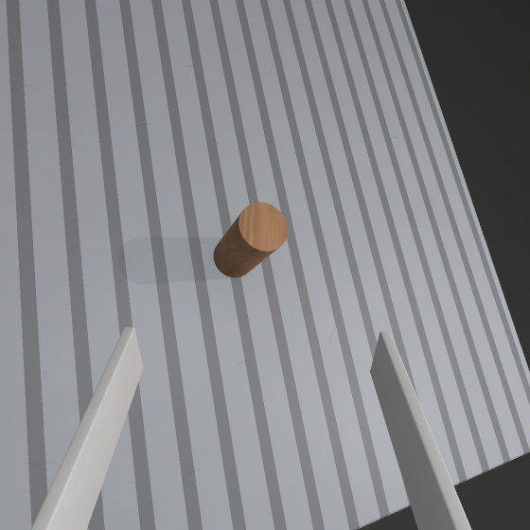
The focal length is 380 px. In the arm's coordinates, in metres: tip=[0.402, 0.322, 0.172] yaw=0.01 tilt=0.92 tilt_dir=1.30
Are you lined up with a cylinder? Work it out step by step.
Cylinder: pixel (250, 239)
Spot straight below the gripper: (190, 364)
Gap right in the image ≈ 0.018 m
Gap up in the image ≈ 0.067 m
Image right, in the arm's axes = (cos(yaw), sin(yaw)) = (cos(0.01), sin(0.01)) = (1.000, 0.010)
Image up, in the arm's axes = (-sin(yaw), cos(yaw)) = (-0.010, 1.000)
Move = gap right · image right + gap up · image up = 0.018 · (1.000, 0.010) + 0.067 · (-0.010, 1.000) = (0.017, 0.067) m
Target = tip + move = (0.402, 0.322) + (0.017, 0.067) = (0.419, 0.389) m
Distance to move = √(0.017² + 0.067²) = 0.069 m
Lined up (within 0.02 m)? 0.069 ≥ 0.02, so no
